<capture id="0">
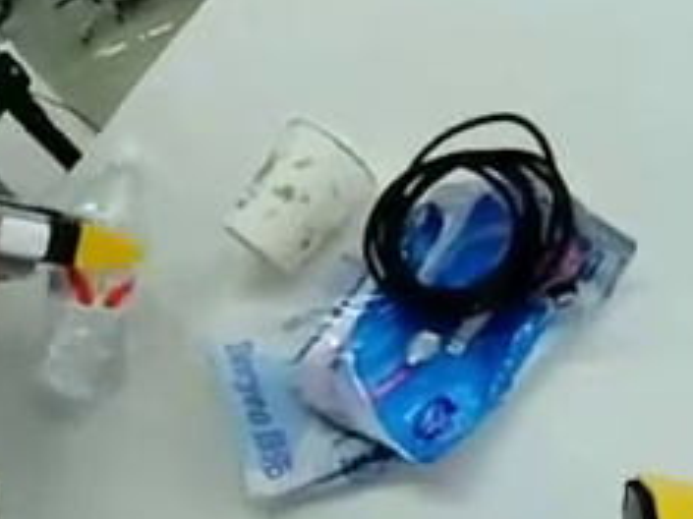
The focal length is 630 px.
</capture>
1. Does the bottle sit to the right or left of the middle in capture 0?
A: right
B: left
B
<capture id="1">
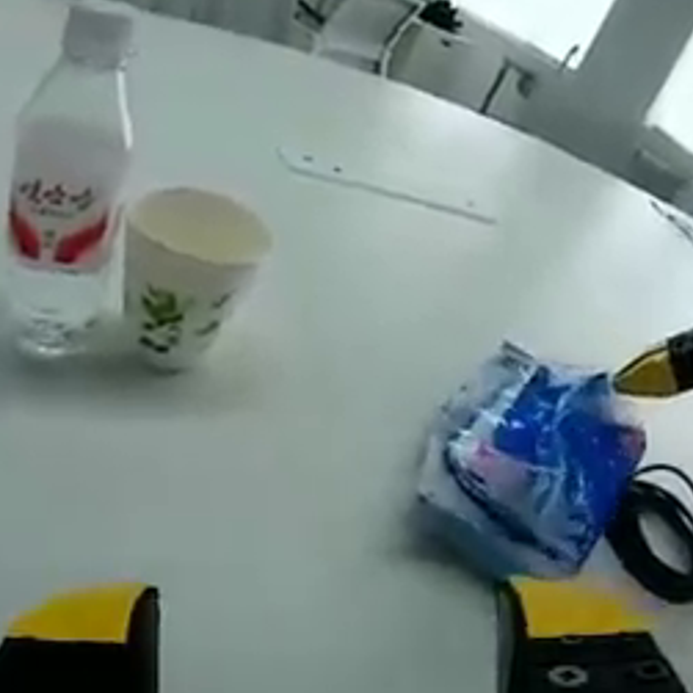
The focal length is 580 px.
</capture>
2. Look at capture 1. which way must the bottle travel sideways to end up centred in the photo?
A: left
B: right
B
